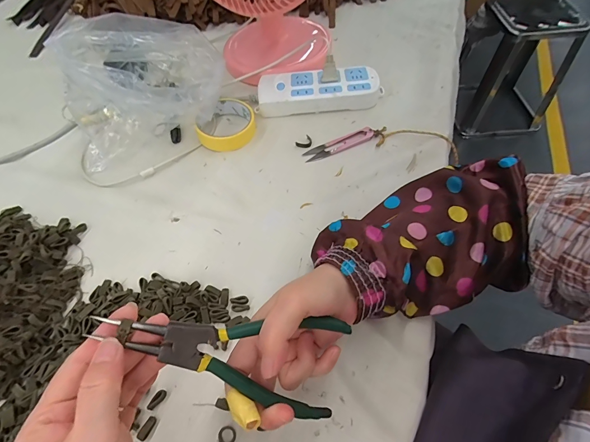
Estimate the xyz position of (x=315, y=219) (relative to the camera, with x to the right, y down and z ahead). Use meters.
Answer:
(0.025, -0.002, 0.388)

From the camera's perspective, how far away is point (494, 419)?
0.795ft

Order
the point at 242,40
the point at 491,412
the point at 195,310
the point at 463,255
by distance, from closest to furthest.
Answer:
the point at 491,412
the point at 463,255
the point at 195,310
the point at 242,40

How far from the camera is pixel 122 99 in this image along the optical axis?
1.236ft

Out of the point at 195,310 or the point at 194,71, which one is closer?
the point at 195,310

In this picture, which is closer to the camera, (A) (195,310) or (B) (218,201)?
(A) (195,310)

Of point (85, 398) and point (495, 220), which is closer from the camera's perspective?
point (85, 398)

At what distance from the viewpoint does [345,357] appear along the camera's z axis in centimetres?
29.8

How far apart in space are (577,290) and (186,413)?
0.345 m

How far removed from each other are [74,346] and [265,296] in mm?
186

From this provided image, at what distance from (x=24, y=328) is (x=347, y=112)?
1.546 feet

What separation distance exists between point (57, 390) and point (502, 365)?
0.314 metres

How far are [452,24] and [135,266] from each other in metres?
0.689

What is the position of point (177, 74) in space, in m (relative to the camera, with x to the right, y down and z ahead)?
(-0.177, -0.220, 0.483)

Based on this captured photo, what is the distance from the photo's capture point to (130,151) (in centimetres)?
48.3

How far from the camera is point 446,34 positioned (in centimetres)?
59.0

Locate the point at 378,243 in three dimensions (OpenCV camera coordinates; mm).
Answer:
(70, 19, 270)

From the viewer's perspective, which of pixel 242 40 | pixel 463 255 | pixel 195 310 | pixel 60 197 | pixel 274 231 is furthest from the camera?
pixel 242 40

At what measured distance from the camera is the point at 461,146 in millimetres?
1474

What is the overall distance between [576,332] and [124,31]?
541 millimetres

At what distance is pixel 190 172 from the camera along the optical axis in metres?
0.447

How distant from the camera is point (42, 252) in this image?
36.0 cm

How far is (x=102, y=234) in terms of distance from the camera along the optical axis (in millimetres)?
398
